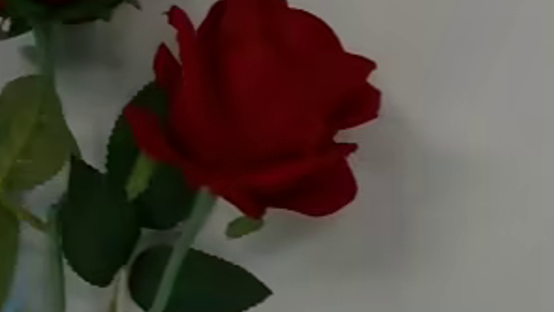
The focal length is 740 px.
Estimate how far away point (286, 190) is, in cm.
23.4
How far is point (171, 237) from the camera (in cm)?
29.9
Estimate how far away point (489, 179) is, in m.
0.263
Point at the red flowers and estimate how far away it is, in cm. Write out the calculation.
Location: (261, 94)
Edges: (211, 195), (310, 16)
Span in the image = √((310 - 211)² + (195 - 16)²) = 205 px
Physical span ≈ 6.2 cm
Depth = focal length · physical span / span in the image = 740 · 6.2 / 205 = 22.4 cm
